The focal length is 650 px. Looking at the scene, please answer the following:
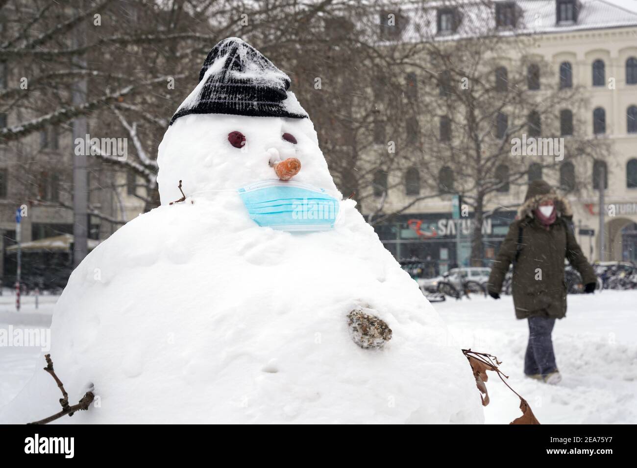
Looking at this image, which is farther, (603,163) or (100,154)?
(603,163)

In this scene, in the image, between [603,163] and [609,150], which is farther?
[603,163]

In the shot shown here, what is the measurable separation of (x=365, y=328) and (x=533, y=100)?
20929mm

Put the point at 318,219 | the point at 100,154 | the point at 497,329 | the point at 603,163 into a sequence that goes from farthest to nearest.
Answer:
the point at 603,163
the point at 100,154
the point at 497,329
the point at 318,219

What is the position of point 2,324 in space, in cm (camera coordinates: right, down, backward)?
(-553, 159, -1144)

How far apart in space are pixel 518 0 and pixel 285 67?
7.45 m

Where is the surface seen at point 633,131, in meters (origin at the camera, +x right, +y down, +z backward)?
(15.81, -5.13, -32.88)

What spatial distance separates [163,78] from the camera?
8.84 m

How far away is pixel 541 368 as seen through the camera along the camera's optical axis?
5.56m

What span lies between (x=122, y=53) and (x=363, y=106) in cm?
502

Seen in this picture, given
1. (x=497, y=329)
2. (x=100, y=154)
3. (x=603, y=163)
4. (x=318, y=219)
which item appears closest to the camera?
(x=318, y=219)

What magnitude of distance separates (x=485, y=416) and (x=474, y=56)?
15.0m

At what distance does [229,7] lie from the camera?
1037cm

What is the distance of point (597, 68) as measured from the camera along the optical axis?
107 feet

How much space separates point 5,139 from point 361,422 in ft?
28.7

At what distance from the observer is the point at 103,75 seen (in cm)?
932

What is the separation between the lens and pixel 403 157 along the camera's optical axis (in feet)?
51.8

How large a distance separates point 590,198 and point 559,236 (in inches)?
986

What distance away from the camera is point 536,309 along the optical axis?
558 cm

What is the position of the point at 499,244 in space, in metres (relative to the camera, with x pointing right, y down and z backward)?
(8.58, 0.48, -31.02)

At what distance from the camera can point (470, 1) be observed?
973 cm

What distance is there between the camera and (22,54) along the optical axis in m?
8.75

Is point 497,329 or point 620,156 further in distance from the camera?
point 620,156
